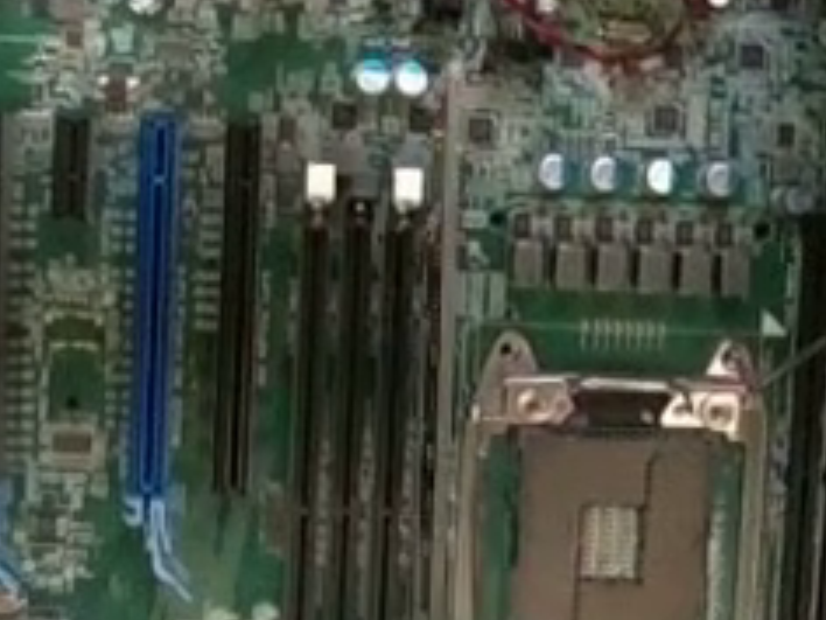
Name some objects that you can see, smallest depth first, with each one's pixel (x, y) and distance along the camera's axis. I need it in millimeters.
black memory slot: [71, 131]; 332 mm
blue expansion slot: [159, 138]; 335 mm
black memory slot: [243, 141]; 335 mm

